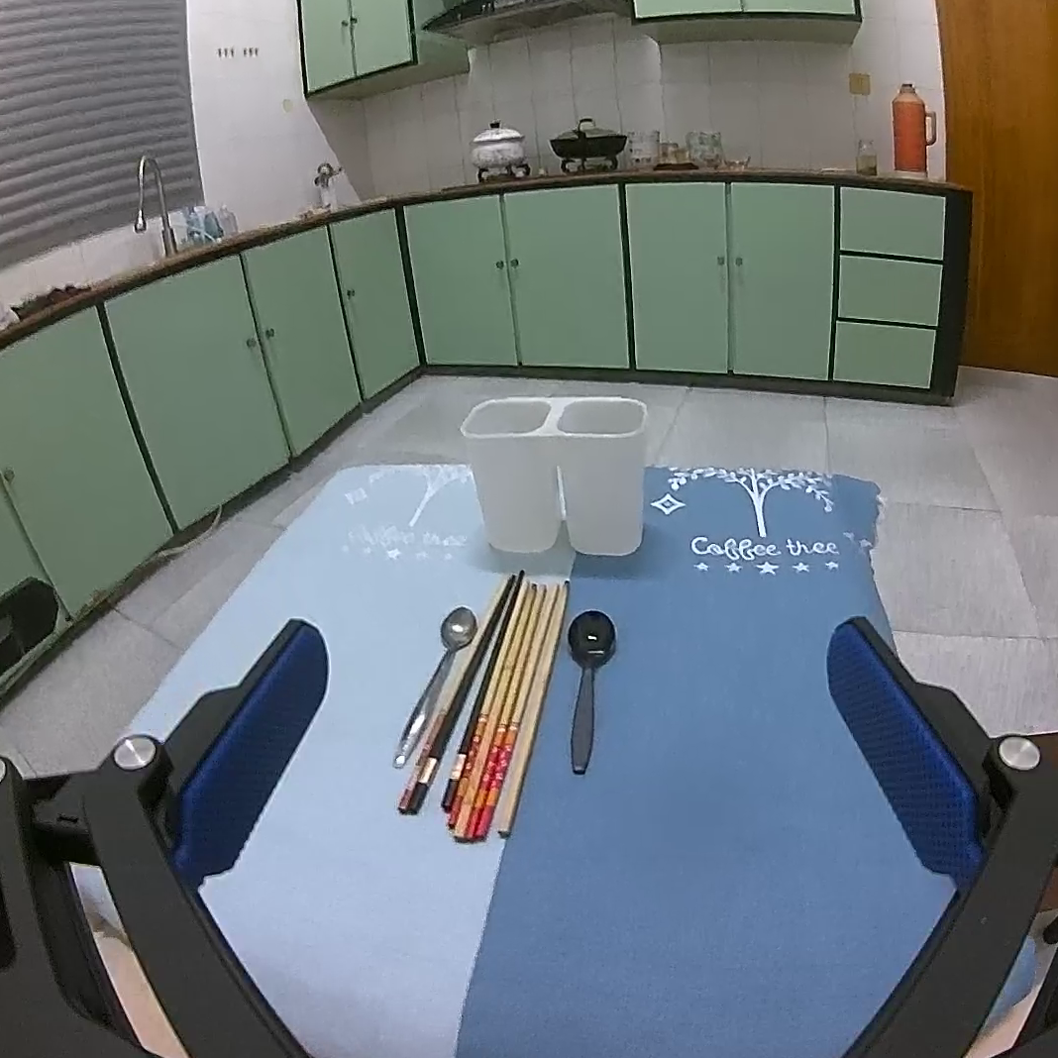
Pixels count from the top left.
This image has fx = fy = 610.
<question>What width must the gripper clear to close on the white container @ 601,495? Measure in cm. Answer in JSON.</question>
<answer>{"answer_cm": 6.8}</answer>
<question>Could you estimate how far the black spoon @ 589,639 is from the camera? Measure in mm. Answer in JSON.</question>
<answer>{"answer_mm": 432}</answer>
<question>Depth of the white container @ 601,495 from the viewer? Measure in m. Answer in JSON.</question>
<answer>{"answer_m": 0.506}</answer>
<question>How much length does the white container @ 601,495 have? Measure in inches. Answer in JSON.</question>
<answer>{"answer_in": 5.5}</answer>
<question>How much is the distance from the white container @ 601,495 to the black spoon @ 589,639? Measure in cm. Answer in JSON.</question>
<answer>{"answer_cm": 12.6}</answer>
